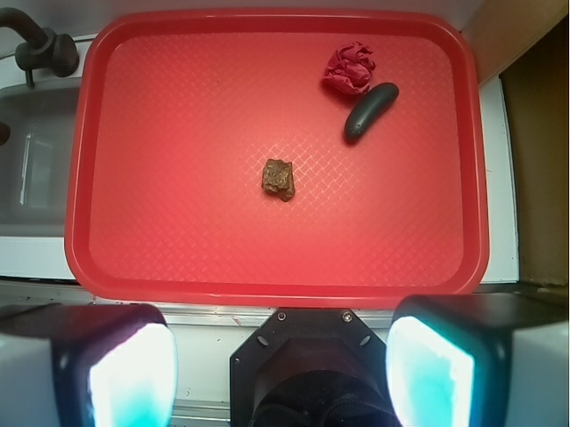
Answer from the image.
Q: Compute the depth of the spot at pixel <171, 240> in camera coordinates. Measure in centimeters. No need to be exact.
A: 29 cm.
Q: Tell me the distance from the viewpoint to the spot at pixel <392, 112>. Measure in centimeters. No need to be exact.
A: 30 cm.
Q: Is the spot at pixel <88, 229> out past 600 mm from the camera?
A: No.
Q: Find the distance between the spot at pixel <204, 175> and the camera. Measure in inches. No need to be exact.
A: 12 in.
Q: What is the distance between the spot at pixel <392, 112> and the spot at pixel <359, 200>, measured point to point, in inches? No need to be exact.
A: 4 in.
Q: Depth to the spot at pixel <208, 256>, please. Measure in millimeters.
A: 289 mm.
